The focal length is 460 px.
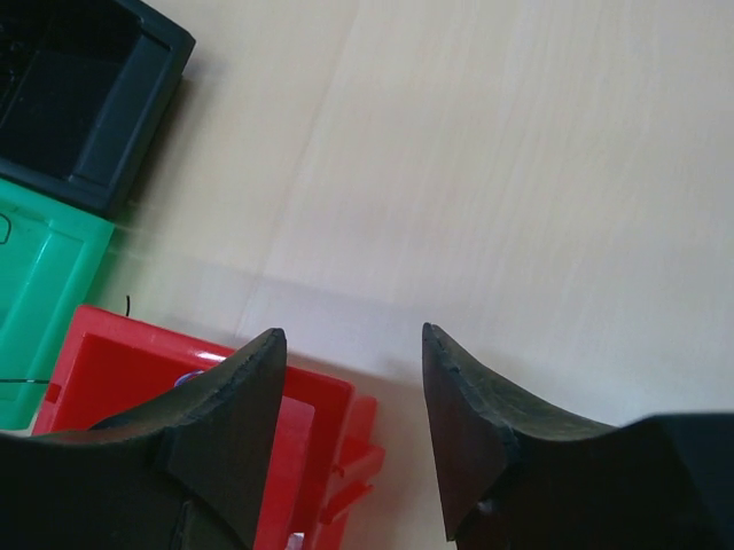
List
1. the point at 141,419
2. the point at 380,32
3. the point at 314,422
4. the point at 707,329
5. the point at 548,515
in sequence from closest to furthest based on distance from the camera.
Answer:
the point at 548,515, the point at 141,419, the point at 314,422, the point at 707,329, the point at 380,32

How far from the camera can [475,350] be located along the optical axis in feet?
0.669

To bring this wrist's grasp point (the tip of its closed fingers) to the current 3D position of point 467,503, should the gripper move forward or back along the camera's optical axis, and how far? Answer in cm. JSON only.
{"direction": "back", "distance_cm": 7.0}

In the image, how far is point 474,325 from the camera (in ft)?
0.677

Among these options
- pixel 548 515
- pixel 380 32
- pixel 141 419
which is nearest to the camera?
pixel 548 515

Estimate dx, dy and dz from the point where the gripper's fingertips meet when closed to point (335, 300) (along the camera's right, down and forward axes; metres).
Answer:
(-0.012, -0.008, 0.079)

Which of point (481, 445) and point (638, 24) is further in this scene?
point (638, 24)

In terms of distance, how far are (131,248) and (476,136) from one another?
0.687 feet

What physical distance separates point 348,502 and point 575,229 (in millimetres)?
149

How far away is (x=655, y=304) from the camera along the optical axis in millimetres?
188

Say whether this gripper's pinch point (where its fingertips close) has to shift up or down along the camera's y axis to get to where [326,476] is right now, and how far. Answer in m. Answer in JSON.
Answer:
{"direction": "down", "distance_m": 0.041}

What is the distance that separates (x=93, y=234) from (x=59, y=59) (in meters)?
0.169

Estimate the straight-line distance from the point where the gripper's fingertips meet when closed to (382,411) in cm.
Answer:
7.4

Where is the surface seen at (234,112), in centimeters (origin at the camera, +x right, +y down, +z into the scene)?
(-8.2, -10.1, 27.4)

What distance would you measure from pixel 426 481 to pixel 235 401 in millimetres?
135

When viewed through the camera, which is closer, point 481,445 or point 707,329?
point 481,445

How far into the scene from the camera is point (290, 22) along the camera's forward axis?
27.9 centimetres

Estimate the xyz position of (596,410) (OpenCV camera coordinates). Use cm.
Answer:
(9.4, 5.5, 18.5)

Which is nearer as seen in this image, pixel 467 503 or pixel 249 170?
pixel 467 503

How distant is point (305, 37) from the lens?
10.75 inches

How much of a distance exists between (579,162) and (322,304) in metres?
0.140

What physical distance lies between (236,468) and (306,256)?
0.509 feet

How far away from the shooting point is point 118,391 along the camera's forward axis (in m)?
0.184

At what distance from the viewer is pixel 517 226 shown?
8.32 inches

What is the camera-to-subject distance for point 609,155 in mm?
207

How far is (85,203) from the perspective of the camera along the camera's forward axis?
23.4cm

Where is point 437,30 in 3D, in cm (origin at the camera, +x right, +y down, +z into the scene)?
(3.8, -13.7, 24.8)
